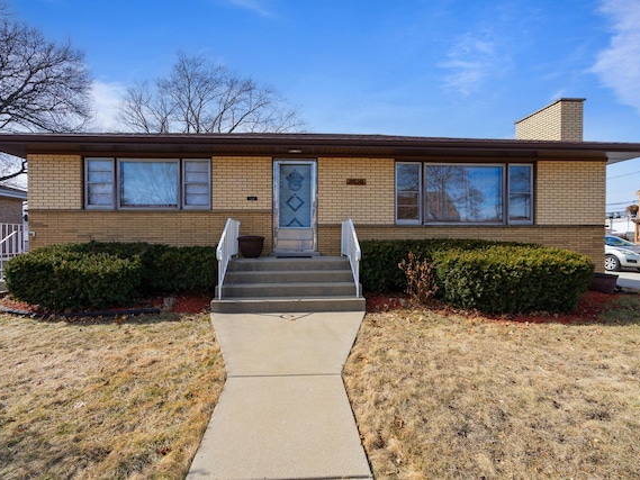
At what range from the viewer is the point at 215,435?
270 centimetres

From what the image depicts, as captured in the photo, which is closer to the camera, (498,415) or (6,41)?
(498,415)

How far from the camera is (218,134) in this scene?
328 inches

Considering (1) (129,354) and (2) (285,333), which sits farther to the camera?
(2) (285,333)

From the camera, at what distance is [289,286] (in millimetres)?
6636

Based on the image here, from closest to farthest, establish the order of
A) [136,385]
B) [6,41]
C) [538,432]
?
[538,432]
[136,385]
[6,41]

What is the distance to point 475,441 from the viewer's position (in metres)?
2.69

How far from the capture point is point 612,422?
9.72 ft

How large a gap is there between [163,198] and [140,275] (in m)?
2.73

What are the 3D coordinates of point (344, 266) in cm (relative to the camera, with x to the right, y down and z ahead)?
(50, 55, 754)

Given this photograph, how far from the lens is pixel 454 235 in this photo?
9.00 meters

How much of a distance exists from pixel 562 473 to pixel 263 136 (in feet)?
23.8

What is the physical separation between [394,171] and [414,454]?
23.5 feet

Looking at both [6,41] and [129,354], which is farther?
[6,41]

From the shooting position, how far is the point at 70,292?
233 inches

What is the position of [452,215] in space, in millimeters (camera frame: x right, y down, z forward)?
(3265, -611, 9190)

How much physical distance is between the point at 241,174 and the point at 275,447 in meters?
6.87

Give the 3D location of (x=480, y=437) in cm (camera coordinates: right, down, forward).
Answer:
(117, 144, 272)

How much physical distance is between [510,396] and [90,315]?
5.94 m

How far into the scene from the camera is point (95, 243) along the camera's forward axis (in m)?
7.57

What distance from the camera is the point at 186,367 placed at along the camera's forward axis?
396cm

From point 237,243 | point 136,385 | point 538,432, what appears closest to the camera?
point 538,432

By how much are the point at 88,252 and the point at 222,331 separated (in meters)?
3.66
